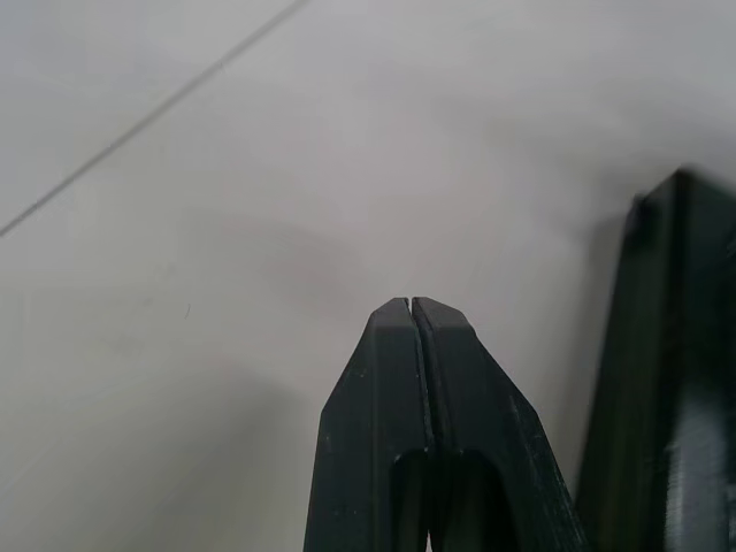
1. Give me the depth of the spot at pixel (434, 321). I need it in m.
0.077 meters.
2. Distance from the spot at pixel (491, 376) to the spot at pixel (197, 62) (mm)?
178 millimeters.
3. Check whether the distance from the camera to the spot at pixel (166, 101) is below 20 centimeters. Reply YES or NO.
YES.
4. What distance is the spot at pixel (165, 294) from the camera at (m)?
0.129 meters.
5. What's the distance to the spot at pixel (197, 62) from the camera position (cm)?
18.3 centimeters.
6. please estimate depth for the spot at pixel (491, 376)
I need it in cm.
6.7 centimeters.
